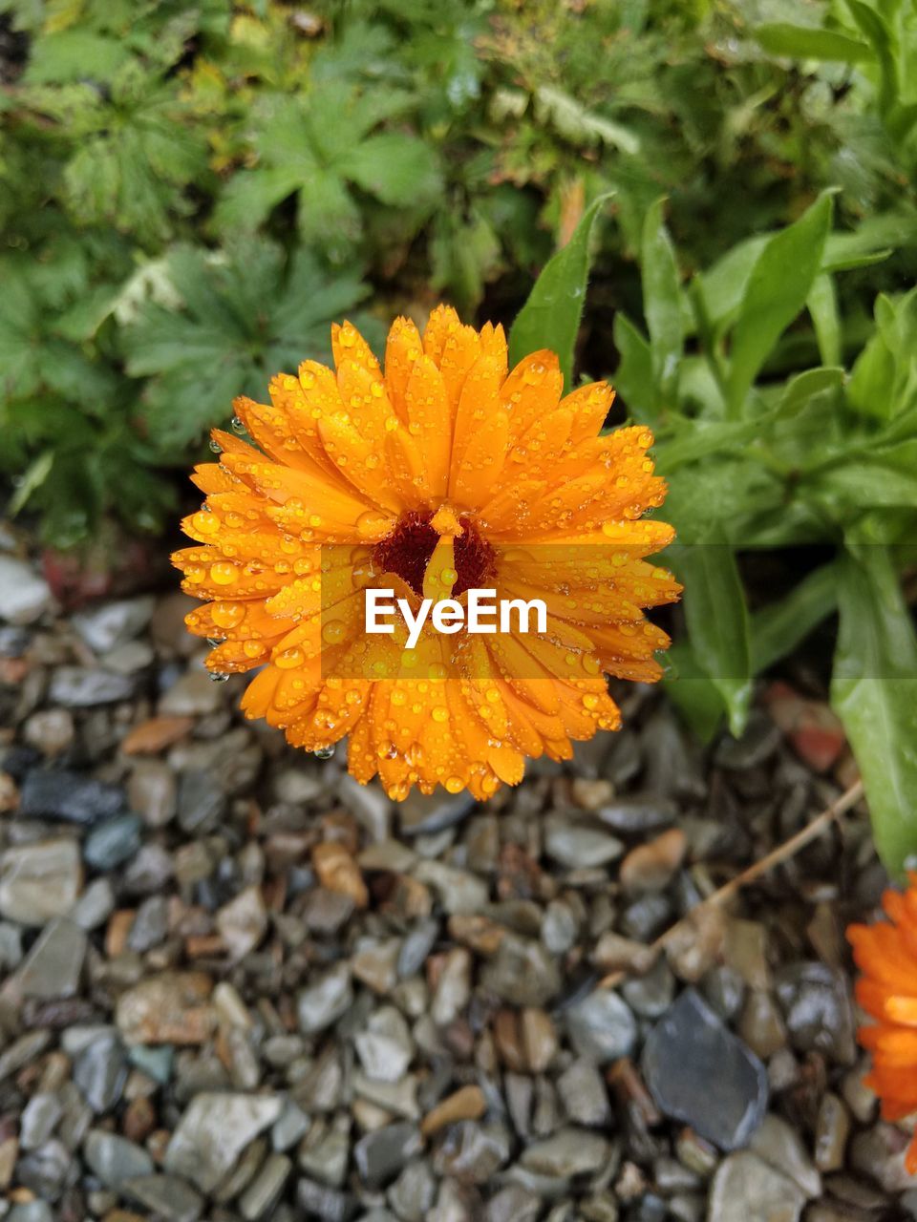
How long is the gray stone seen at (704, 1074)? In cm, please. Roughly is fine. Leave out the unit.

3

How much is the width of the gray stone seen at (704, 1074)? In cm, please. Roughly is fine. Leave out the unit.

2

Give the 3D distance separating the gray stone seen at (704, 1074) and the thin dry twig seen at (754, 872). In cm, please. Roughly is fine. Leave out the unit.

4

